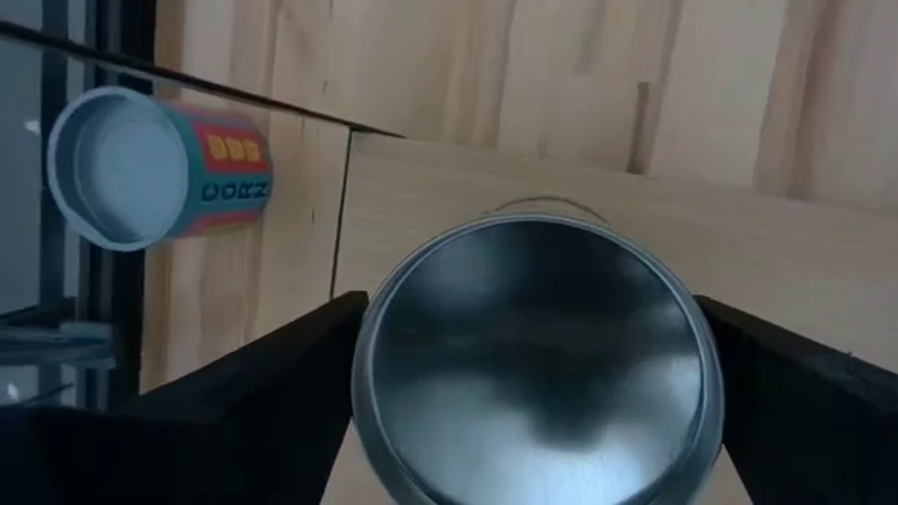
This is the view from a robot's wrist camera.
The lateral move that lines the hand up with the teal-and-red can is 15.4 cm left.
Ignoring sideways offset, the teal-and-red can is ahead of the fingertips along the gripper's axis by 9.8 cm.
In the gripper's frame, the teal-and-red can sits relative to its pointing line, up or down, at 1.2 cm up.
